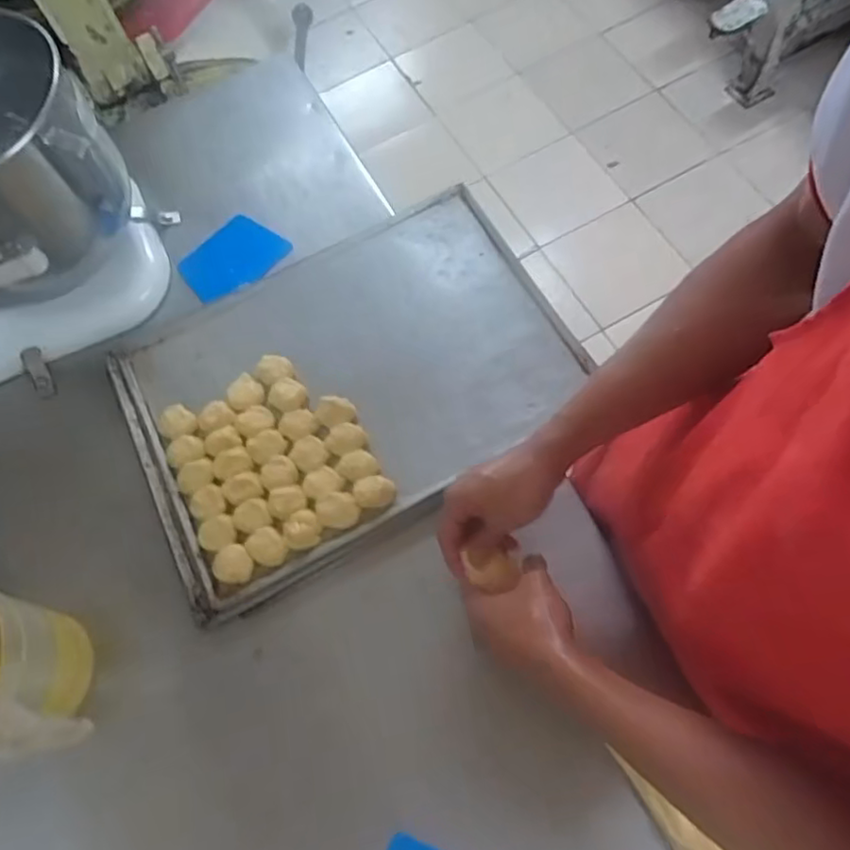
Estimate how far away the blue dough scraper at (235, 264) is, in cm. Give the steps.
Edge pixels: (195, 294), (272, 230)
Real span ≈ 12.7 cm
Apparent span = √((272 − 195)² + (294 − 230)²) = 100 px
Focal length ≈ 630 px
Depth = focal length × real span ÷ apparent span = 630 × 12.7 ÷ 100 = 80.0 cm
